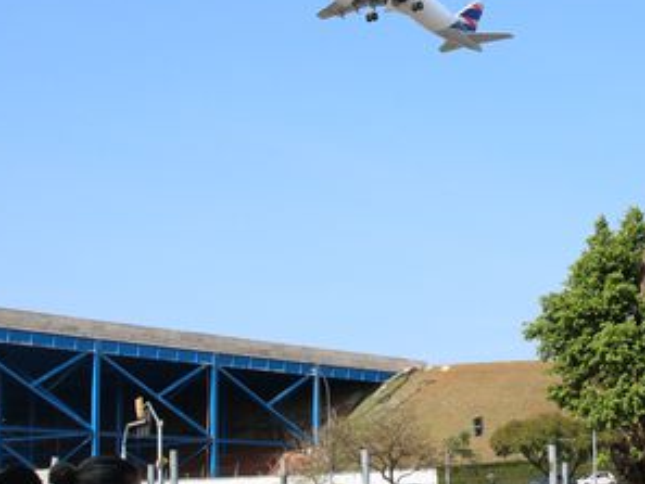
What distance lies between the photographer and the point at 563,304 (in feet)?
85.6

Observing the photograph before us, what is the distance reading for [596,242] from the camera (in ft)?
85.8

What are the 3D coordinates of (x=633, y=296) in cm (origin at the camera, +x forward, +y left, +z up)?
(2568, -485, -86)

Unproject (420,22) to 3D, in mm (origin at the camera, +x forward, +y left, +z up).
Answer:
(59230, -3491, 7868)

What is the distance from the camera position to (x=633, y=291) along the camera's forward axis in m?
25.6

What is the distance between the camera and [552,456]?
1578 inches

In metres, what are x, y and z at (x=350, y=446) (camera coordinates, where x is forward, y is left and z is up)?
(77.60, -1.35, -9.45)

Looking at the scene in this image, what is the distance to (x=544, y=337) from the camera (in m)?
26.4

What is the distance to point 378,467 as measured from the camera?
255ft

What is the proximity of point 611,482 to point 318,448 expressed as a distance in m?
13.5

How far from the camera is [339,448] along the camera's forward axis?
76.8 metres

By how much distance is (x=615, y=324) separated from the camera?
25.4 meters

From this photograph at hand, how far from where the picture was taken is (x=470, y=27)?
62.4 metres
